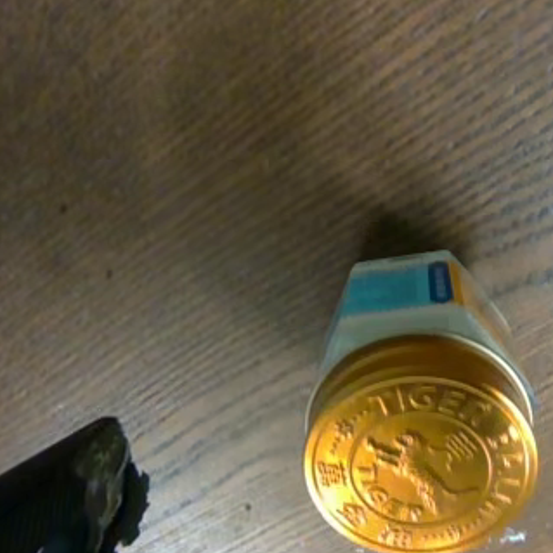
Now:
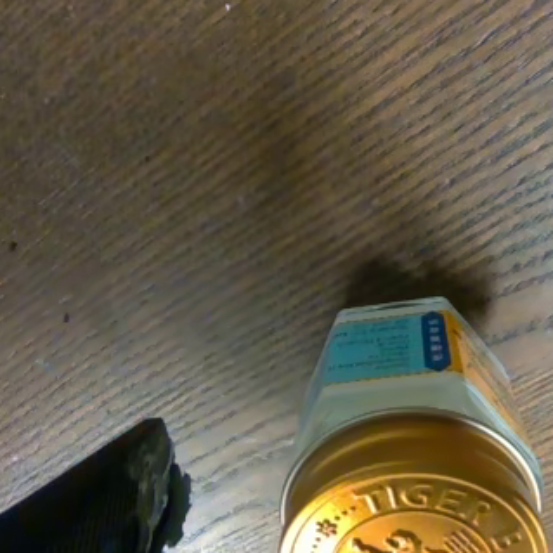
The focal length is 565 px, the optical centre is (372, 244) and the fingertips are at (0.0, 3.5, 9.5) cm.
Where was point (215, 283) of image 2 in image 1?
[243, 241]
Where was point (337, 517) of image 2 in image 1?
[353, 417]
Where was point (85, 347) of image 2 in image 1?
[126, 301]
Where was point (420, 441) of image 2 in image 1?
[426, 353]
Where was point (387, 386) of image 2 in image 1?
[397, 315]
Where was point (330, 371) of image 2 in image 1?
[347, 307]
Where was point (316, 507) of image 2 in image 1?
[336, 408]
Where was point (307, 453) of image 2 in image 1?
[328, 370]
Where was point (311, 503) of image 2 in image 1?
[331, 406]
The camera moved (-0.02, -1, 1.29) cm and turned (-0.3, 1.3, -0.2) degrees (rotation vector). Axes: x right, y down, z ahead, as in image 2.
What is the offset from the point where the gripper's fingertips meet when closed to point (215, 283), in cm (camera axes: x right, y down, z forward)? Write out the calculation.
In image 1: (243, 241)
Lens distortion: small
With the camera's turn undone = (243, 241) rotated by (0.3, -1.3, 0.2) degrees = (229, 238)
Parallax in y = 238 - 283 = -45 px
Pixels from centre = 238 - 244 = -6 px
Depth = (focal length · move down - pixels from centre · move ahead) / parallax = (565 · (-1) - (-6) · 1.29) / (-45) = (-565 - (-7.74)) / (-45) = -557.26 / (-45) = 12.4 cm
Right of the camera = (x - centre x) · depth / focal length = (215 - 372) · 12.4 / 565 = -3.4 cm
Down from the camera = (y - centre y) · depth / focal length = (283 - 244) · 12.4 / 565 = 0.9 cm
From the fingertips = (right, down, depth) - fingertips = (-3.4, 0.9, 12.4) - (0.0, 3.5, 9.5) = (-3.4, -2.6, 2.9) cm
Between the fingers? no
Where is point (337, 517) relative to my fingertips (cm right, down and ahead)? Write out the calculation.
In image 1: (353, 417)
Lens distortion: small
With the camera's turn undone = (353, 417) rotated by (0.3, -1.3, 0.2) degrees = (340, 414)
Parallax in y = 414 - 517 = -103 px
Pixels from centre = 414 - 244 = 170 px
Depth = (focal length · move down - pixels from centre · move ahead) / parallax = (565 · (-1) - 170 · 1.29) / (-103) = (-565 - 219.3) / (-103) = -784.3 / (-103) = 7.6 cm
Right of the camera = (x - centre x) · depth / focal length = (337 - 372) · 7.6 / 565 = -0.5 cm
Down from the camera = (y - centre y) · depth / focal length = (517 - 244) · 7.6 / 565 = 3.7 cm
From the fingertips = (right, down, depth) - fingertips = (-0.5, 3.7, 7.6) - (0.0, 3.5, 9.5) = (-0.5, 0.2, -1.9) cm
Between the fingers? yes
